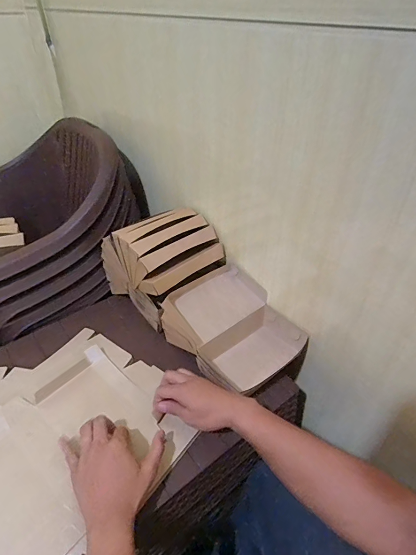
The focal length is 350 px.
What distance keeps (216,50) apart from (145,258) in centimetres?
36.5

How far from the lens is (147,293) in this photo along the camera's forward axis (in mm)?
677

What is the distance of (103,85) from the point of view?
0.879m

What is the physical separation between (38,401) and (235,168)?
0.530m

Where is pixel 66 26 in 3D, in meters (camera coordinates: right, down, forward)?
(-0.368, -0.656, 0.902)

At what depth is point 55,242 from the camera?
2.482ft

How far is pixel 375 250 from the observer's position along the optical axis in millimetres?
465

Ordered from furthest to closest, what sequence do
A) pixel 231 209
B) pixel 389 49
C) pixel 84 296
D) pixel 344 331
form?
pixel 84 296 > pixel 231 209 > pixel 344 331 > pixel 389 49

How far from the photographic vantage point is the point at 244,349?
67.0cm

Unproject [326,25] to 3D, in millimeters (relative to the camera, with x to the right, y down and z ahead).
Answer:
(140, -300, 411)

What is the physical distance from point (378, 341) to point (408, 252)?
0.488 feet

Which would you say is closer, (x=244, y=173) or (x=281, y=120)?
(x=281, y=120)

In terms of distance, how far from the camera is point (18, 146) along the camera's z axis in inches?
44.83

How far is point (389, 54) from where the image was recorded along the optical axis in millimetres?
361

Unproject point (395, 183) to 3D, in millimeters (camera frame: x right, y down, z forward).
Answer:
(224, -112, 414)

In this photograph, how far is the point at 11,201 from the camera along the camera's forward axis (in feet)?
3.348

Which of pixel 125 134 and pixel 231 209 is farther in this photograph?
pixel 125 134

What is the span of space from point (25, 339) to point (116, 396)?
0.281m

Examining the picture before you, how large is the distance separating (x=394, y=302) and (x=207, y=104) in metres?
0.451

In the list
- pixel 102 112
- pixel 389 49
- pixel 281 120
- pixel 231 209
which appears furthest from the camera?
pixel 102 112

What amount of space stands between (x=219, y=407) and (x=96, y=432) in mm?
176

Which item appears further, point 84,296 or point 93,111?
point 93,111

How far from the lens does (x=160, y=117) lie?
0.749 metres
